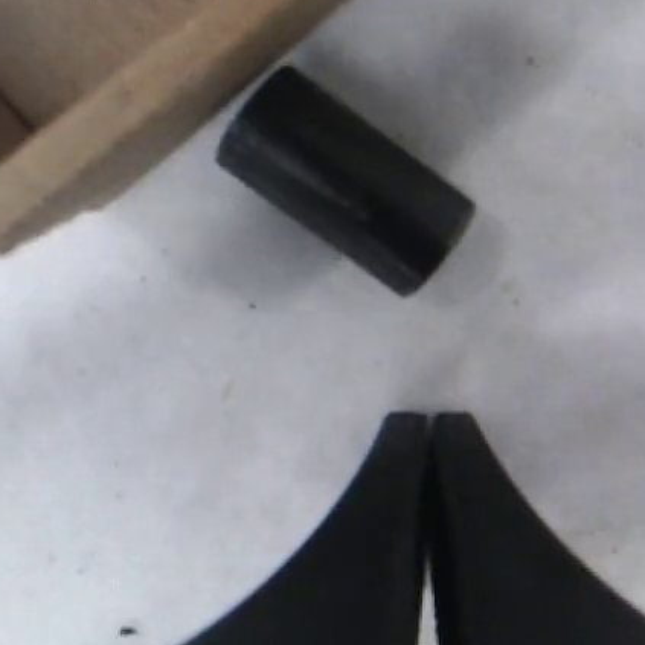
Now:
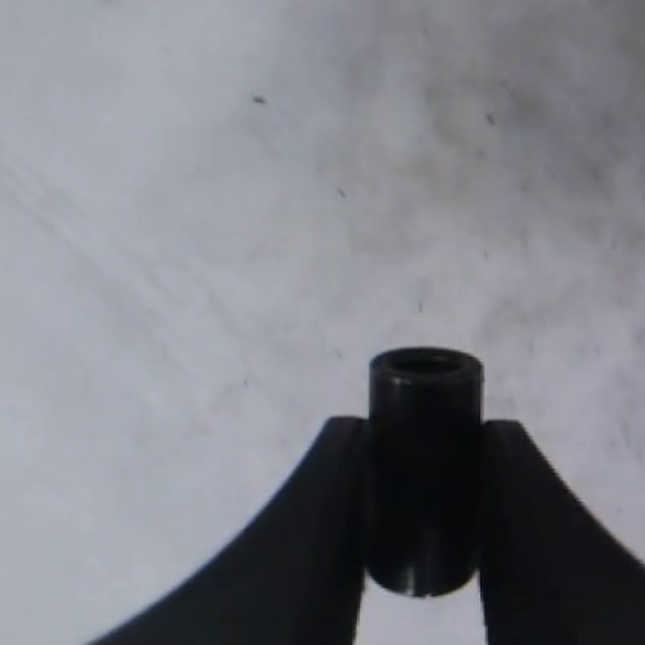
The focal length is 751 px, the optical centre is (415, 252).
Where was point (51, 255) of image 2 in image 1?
out of view
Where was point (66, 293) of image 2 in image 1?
out of view
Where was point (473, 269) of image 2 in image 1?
out of view
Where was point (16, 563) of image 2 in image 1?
out of view
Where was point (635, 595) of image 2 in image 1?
on the gripper
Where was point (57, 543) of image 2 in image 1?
out of view
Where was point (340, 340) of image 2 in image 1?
out of view
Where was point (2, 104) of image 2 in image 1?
out of view
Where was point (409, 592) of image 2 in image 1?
moved
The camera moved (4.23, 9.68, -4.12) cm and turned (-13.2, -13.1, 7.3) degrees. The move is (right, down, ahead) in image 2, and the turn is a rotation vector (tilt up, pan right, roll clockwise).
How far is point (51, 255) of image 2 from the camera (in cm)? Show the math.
In image 1: out of view, so can't triangulate
Depth by eye ≈ 21.3 cm
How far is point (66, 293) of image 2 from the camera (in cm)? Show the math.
In image 1: out of view, so can't triangulate
Depth by eye ≈ 21.7 cm
